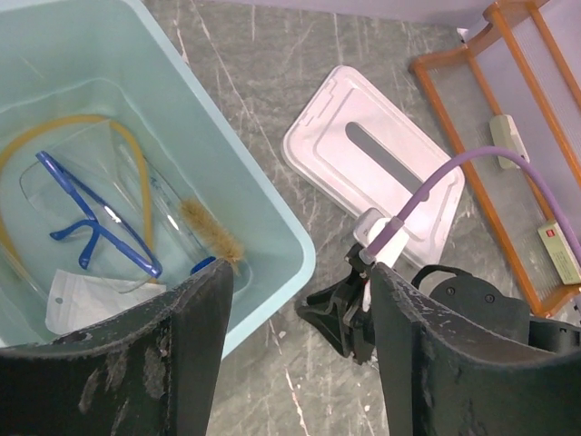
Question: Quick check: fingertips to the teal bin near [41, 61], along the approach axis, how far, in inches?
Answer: ~8.5 in

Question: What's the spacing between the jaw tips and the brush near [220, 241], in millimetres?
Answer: ~255 mm

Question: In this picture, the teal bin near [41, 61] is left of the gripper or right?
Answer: left

